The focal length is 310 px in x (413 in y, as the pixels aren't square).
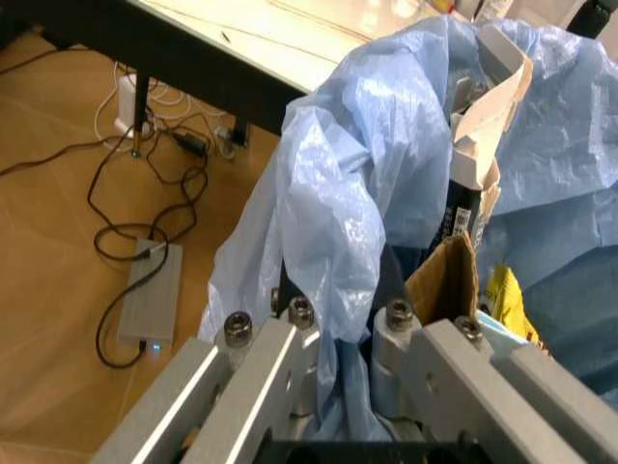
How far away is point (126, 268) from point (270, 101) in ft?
2.821

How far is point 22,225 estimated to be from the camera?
868 millimetres

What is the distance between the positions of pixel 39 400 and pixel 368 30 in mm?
878

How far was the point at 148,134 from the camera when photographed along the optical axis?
1.229 m

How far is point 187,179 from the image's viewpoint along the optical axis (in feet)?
3.963

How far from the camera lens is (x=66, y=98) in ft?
3.799

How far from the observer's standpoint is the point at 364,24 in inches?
15.66

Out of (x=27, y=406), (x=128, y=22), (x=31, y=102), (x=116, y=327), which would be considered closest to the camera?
(x=128, y=22)

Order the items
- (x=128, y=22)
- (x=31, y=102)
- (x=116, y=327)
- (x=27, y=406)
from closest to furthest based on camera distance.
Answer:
(x=128, y=22) < (x=27, y=406) < (x=116, y=327) < (x=31, y=102)

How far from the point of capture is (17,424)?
2.164 feet

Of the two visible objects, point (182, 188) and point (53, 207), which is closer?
point (53, 207)

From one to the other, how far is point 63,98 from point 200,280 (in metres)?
0.761

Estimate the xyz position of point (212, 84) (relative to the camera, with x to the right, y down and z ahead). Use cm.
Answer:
(-7.4, -8.7, 24.7)

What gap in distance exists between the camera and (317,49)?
0.292m

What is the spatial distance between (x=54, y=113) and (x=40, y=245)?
449 mm

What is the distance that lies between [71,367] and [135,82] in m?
0.736

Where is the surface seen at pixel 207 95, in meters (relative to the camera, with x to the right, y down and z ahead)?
(-0.081, -0.084, 0.255)

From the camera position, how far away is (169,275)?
0.934 m

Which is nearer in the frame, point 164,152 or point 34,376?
point 34,376

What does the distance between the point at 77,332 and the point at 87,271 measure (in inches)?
5.63

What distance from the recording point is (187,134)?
131.4 centimetres

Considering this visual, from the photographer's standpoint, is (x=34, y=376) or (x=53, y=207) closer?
(x=34, y=376)

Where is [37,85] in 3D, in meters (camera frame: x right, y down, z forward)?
(-0.986, -0.402, 1.134)
